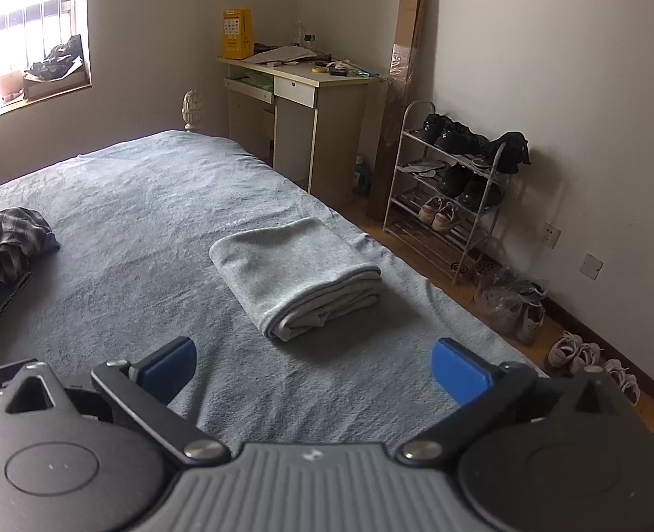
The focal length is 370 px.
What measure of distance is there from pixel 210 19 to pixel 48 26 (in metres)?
1.090

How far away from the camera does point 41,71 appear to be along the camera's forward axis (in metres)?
1.418

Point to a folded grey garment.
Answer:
[294,276]

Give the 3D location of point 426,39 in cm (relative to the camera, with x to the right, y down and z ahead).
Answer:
(46.1, -103.2, 143.7)

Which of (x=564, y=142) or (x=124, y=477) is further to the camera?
(x=564, y=142)

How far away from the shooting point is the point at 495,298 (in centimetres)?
145.4

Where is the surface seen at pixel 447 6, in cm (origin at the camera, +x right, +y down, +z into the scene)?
(53.5, -113.7, 128.8)

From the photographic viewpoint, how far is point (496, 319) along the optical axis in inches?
56.40

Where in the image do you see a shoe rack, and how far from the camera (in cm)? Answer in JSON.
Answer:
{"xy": [450, 199], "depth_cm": 147.8}

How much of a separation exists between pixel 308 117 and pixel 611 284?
1525 mm

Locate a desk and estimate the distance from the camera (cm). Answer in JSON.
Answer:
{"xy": [296, 100], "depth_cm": 153.7}

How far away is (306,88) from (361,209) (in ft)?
2.268

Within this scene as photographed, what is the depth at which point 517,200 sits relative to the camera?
1417 millimetres

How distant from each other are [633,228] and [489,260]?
0.693 m

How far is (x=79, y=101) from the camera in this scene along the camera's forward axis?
1494 millimetres

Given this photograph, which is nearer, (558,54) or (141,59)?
(558,54)

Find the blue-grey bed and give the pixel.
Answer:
(133,229)

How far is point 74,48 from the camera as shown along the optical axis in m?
1.532

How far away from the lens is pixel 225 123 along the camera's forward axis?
205.0cm

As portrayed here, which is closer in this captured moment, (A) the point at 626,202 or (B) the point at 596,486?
(B) the point at 596,486

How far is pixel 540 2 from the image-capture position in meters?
0.991
